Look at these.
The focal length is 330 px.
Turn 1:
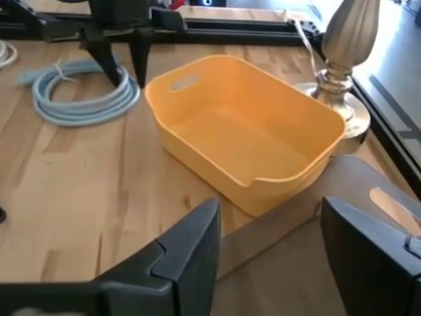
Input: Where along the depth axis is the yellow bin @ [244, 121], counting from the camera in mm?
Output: 453 mm
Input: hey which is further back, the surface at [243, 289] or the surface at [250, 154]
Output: The surface at [250, 154]
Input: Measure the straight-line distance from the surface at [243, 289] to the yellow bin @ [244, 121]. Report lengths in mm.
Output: 236 mm
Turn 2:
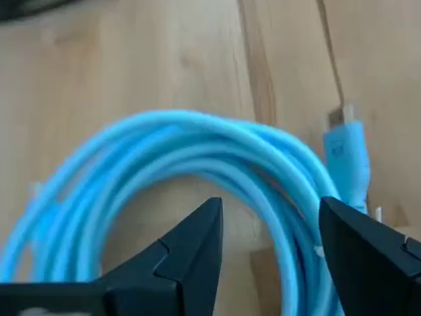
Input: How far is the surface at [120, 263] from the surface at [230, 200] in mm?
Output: 65 mm
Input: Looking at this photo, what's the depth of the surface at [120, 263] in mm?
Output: 172 mm
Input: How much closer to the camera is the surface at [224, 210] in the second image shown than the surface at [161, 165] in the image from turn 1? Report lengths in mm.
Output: 232 mm
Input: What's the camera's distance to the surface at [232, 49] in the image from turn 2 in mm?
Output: 182 mm
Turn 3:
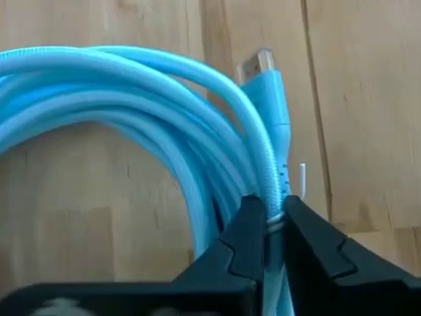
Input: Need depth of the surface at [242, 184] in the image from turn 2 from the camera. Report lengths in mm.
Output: 153 mm
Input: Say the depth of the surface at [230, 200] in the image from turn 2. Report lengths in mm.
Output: 162 mm
